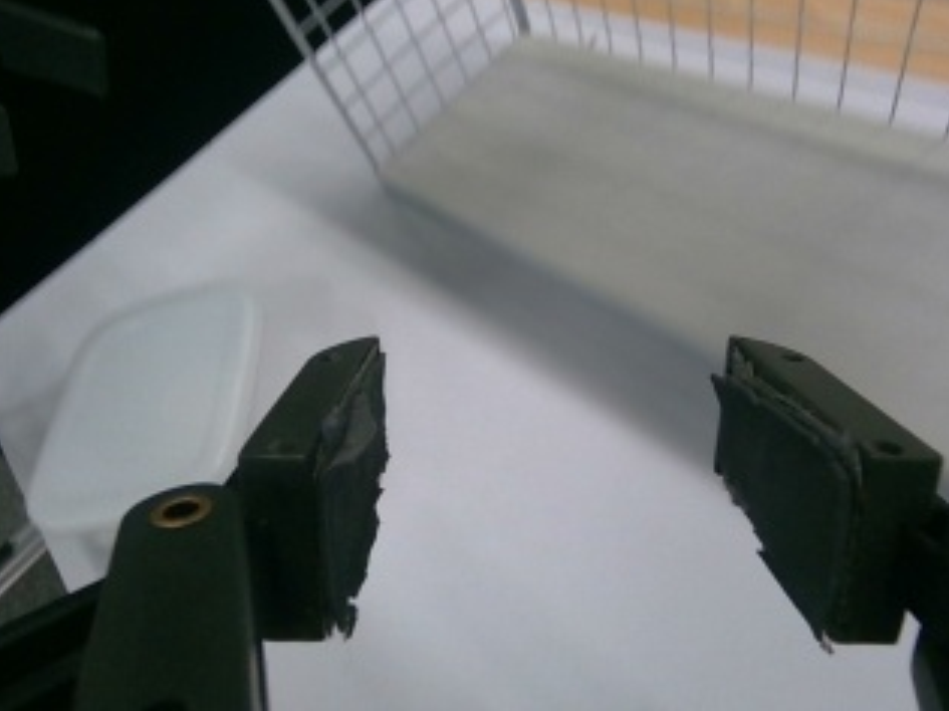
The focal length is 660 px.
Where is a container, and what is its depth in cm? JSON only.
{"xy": [152, 402], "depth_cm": 30.5}
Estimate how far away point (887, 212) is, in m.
0.299
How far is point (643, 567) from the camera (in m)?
0.264
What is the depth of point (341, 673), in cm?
27.8
